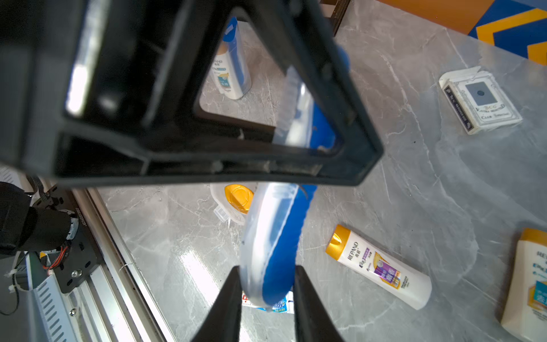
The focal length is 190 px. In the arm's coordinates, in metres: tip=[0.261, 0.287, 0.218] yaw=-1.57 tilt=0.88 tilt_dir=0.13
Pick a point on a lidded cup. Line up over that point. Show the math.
Lidded cup: at (234, 67)
Spot straight below the gripper: (268, 275)
Gap right in the image ~ -0.083 m
Gap up in the image ~ 0.290 m
Image right, in the arm's axes = (cos(yaw), sin(yaw)) = (cos(-1.57), sin(-1.57)) = (0.001, -1.000)
Image up, in the arm's axes = (-sin(yaw), cos(yaw)) = (1.000, 0.001)
Move = gap right * image right + gap up * image up = -0.083 * (0.001, -1.000) + 0.290 * (1.000, 0.001) = (0.290, 0.083) m
Goal = tip + move = (0.261, 0.287) + (0.290, 0.083) = (0.551, 0.370) m
Distance to move = sqrt(0.290**2 + 0.083**2) = 0.302 m
Lined up before moving (within 0.02 m)? 0.302 >= 0.02, so no
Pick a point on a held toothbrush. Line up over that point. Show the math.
Held toothbrush: at (275, 236)
Spot straight below the gripper: (268, 275)
Gap right in the image ~ 0.006 m
Gap up in the image ~ 0.015 m
Image right, in the arm's axes = (cos(yaw), sin(yaw)) = (cos(-1.57), sin(-1.57)) = (0.001, -1.000)
Image up, in the arm's axes = (-sin(yaw), cos(yaw)) = (1.000, 0.001)
Move = gap right * image right + gap up * image up = 0.006 * (0.001, -1.000) + 0.015 * (1.000, 0.001) = (0.015, -0.006) m
Goal = tip + move = (0.261, 0.287) + (0.015, -0.006) = (0.276, 0.281) m
Distance to move = sqrt(0.015**2 + (-0.006)**2) = 0.016 m
Lined up before moving (within 0.02 m)? 0.016 < 0.02, so yes
